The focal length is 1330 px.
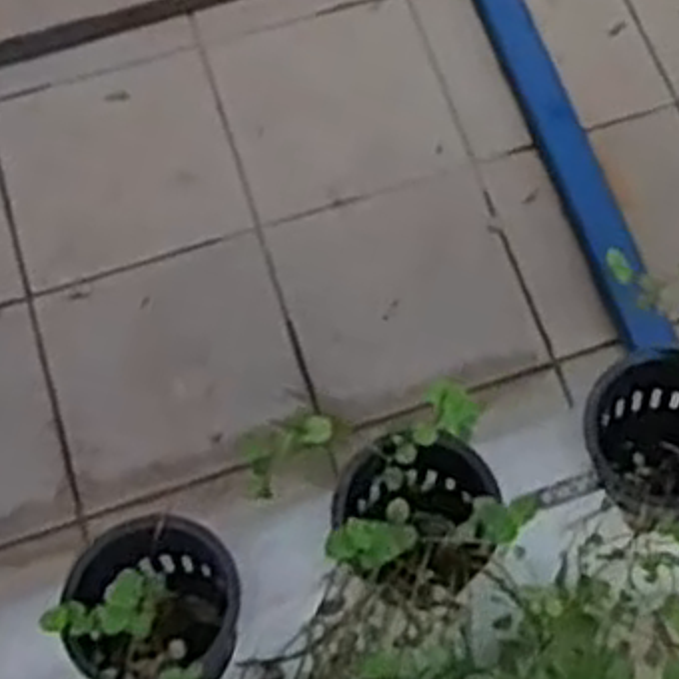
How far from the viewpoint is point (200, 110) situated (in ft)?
5.741

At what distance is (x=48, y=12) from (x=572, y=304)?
2.717ft

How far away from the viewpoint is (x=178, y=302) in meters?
1.682

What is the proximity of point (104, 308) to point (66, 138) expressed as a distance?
23.9 cm

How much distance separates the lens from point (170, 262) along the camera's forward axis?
1705 mm

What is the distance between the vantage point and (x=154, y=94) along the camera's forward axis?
1766 millimetres

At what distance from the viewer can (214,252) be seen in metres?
1.698

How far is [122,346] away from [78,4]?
512mm

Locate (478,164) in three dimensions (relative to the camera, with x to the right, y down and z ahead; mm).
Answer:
(179, -226, 1699)

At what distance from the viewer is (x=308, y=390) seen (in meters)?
1.635

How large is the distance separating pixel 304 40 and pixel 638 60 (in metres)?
0.451

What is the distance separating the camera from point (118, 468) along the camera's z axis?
164.0 centimetres

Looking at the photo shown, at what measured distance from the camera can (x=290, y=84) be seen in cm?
176.3

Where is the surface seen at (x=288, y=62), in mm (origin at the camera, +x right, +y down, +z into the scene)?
(-69, -372, 1772)

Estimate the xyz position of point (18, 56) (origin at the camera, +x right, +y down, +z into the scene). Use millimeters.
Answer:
(-431, -383, 1807)

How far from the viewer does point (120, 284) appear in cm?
169.7

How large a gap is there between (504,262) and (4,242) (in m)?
0.627

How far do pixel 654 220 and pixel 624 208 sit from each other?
41 mm
